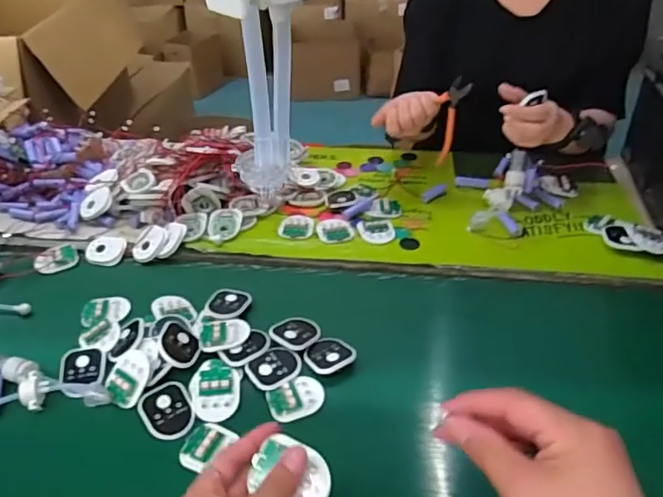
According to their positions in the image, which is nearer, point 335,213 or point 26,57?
point 335,213

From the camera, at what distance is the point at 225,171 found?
2.815 feet

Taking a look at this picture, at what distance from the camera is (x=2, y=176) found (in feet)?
2.865

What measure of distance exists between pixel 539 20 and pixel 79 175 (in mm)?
833

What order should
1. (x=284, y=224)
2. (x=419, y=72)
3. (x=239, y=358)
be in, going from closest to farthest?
1. (x=239, y=358)
2. (x=284, y=224)
3. (x=419, y=72)

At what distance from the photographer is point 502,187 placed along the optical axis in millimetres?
847

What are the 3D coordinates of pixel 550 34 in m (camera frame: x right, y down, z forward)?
(0.377, -0.371, 0.963)

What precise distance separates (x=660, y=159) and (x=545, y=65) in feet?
0.851

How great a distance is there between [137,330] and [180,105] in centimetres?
198.3

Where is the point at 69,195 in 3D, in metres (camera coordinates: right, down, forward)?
(-0.443, -0.090, 0.877)

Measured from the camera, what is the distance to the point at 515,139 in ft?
2.547

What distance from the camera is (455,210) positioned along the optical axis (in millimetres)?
849

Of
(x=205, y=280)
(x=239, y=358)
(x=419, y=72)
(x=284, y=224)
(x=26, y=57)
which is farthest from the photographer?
(x=26, y=57)

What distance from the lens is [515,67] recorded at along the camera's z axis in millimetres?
975

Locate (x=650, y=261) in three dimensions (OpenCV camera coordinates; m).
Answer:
(0.412, 0.017, 0.731)

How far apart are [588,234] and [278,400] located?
0.492 meters

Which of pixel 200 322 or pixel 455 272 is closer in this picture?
pixel 200 322

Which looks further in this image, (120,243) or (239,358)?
(120,243)

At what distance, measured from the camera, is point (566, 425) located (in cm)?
31.1

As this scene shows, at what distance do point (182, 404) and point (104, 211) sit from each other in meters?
0.409

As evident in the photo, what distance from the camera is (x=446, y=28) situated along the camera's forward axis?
3.369ft

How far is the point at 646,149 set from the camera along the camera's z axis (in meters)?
0.891

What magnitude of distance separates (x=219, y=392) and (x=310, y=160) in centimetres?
54.8
